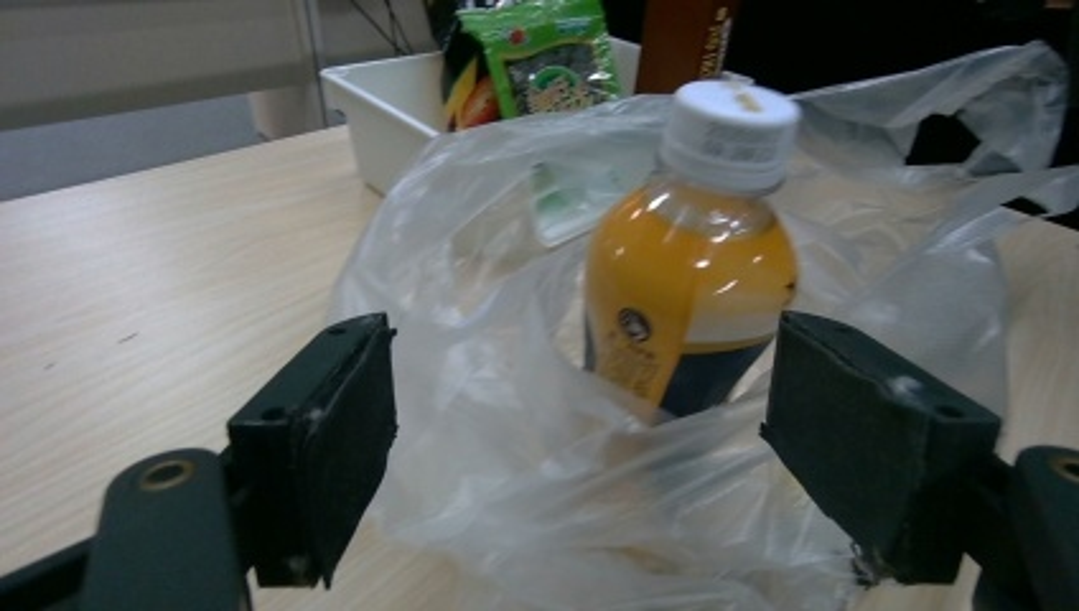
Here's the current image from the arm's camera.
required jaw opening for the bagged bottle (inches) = 2.0
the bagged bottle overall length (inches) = 3.4
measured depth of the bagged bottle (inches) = 5.4
